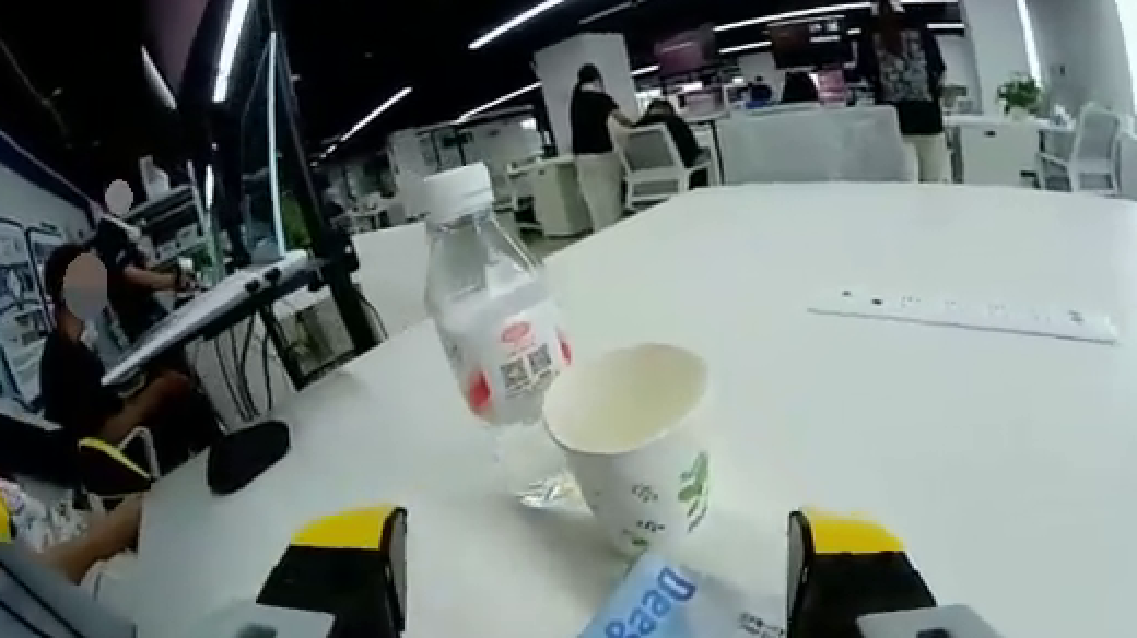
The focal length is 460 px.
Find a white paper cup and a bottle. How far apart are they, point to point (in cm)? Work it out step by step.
White paper cup: at (626, 414), depth ≈ 17.1 cm
Bottle: at (490, 304), depth ≈ 19.1 cm
Gap across the image ≈ 7.0 cm
Depth gap = 19.1 − 17.1 = 2.0 cm
Total distance = √(gap across the image² + depth gap²) = √(7.0² + 2.0²) = 7.3 cm
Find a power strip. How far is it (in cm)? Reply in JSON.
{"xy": [987, 322], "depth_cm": 26.6}
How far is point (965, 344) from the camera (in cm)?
25.5
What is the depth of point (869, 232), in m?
0.514
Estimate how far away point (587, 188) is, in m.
3.502
